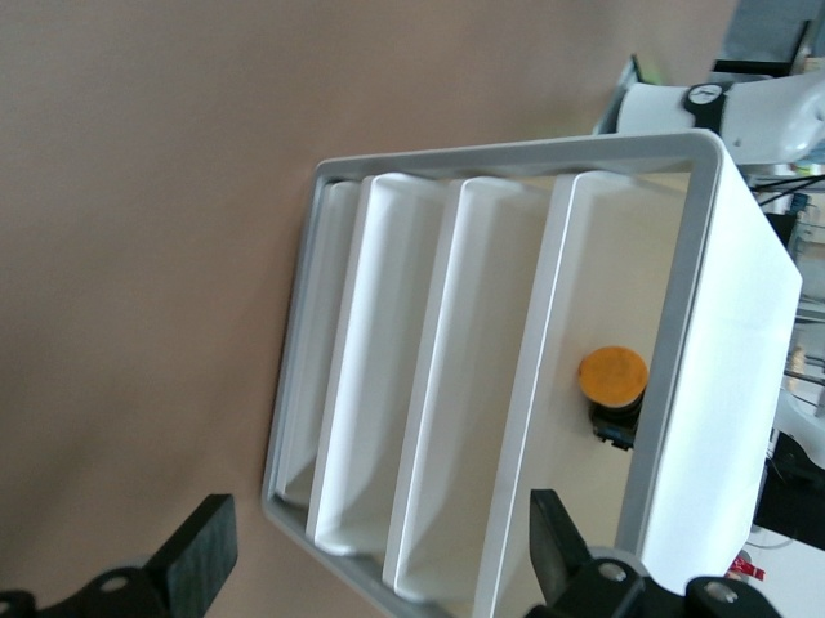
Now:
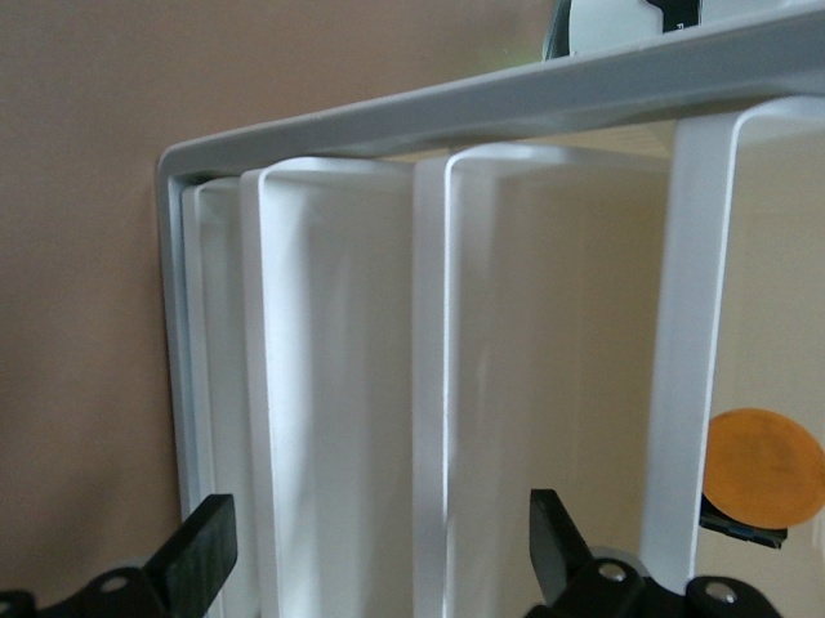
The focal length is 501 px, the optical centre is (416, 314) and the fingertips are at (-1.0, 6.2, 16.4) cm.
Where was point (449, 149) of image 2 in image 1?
[466, 177]
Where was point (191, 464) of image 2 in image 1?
[290, 366]
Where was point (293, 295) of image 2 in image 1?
[377, 248]
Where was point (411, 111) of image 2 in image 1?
[453, 156]
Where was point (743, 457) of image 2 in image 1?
[604, 369]
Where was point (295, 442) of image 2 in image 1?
[359, 346]
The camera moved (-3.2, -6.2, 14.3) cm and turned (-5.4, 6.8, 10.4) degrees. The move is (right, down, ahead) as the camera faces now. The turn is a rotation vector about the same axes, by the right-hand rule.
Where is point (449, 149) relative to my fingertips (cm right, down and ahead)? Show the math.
In image 1: (466, 177)
Lens distortion: small
Without the rotation = (466, 177) rotated by (5.4, -6.8, -10.4) degrees = (377, 124)
Parallax in x = 377 - 449 = -72 px
Pixels from centre = 377 - 416 = -39 px
Depth = (focal length * move right - pixels from centre * move ahead) / parallax = (501 * (-3.2) - (-39) * 14.3) / (-72) = (-1603.2 - (-557.7)) / (-72) = -1045.5 / (-72) = 14.5 cm
Right of the camera = (x - centre x) * depth / focal length = (449 - 416) * 14.5 / 501 = 1.0 cm
Down from the camera = (y - centre y) * depth / focal length = (149 - 314) * 14.5 / 501 = -4.8 cm
Offset = (right, down, depth) - fingertips = (1.0, -4.8, 14.5) - (-1.0, 6.2, 16.4) = (2.0, -11.0, -1.9) cm
Would closing now pinch that exact spot? no
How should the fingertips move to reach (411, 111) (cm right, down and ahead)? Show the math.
In image 1: (453, 156)
Lens distortion: small
Without the rotation = (453, 156) rotated by (5.4, -6.8, -10.4) degrees = (359, 103)
Parallax in x = 359 - 411 = -52 px
Pixels from centre = 359 - 416 = -57 px
Depth = (focal length * move right - pixels from centre * move ahead) / parallax = (501 * (-3.2) - (-57) * 14.3) / (-52) = (-1603.2 - (-815.1)) / (-52) = -788.1 / (-52) = 15.2 cm
Right of the camera = (x - centre x) * depth / focal length = (411 - 416) * 15.2 / 501 = -0.2 cm
Down from the camera = (y - centre y) * depth / focal length = (111 - 314) * 15.2 / 501 = -6.2 cm
Offset = (right, down, depth) - fingertips = (-0.2, -6.2, 15.2) - (-1.0, 6.2, 16.4) = (0.8, -12.4, -1.2) cm
Would closing now pinch that exact spot? no
